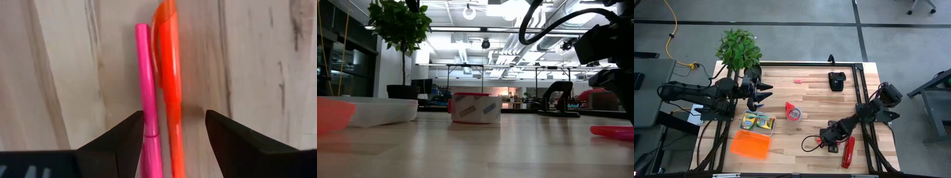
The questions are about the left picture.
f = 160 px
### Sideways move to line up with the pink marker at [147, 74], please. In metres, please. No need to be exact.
0.02 metres to the left to line up with the pink marker at [147, 74].

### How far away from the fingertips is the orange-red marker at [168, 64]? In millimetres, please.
36 millimetres in a straight line.

